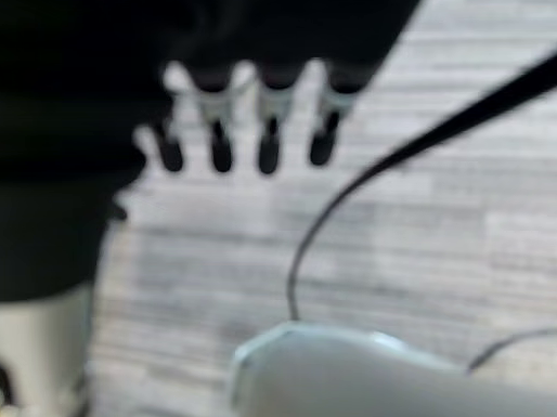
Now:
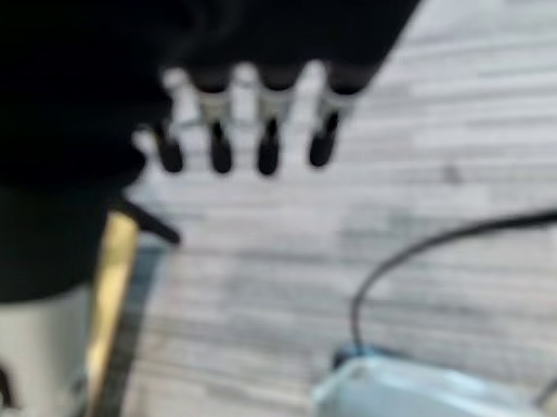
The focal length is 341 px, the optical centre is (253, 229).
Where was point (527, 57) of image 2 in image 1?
[476, 52]
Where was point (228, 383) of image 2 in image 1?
[170, 364]
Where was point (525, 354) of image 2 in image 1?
[453, 334]
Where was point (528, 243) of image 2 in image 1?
[463, 230]
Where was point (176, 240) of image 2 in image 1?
[123, 217]
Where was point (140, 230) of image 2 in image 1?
hidden
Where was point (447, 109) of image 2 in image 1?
[398, 98]
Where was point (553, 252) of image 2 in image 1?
[484, 240]
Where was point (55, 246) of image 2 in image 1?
on the gripper
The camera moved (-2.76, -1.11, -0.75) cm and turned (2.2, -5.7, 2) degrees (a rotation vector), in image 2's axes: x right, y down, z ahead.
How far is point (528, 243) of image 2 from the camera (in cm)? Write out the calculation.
Match in image 1: (463, 230)
Lens distortion: small
Corrected for the turn = (463, 230) rotated by (-2.2, 5.7, -2) degrees = (513, 235)
Disparity in x = 513 − 528 = -15 px
Pixels from centre = 513 − 253 = 260 px
Depth = (focal length × move right − pixels from centre × move ahead) ÷ disparity = (341 × (-2.76) − 260 × (-0.75)) ÷ (-15) = (-941.16 − (-195)) ÷ (-15) = -746.16 ÷ (-15) = 49.7 cm
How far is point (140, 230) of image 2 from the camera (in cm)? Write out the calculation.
Match in image 1: hidden, so can't triangulate
Estimated depth ≈ 58.9 cm
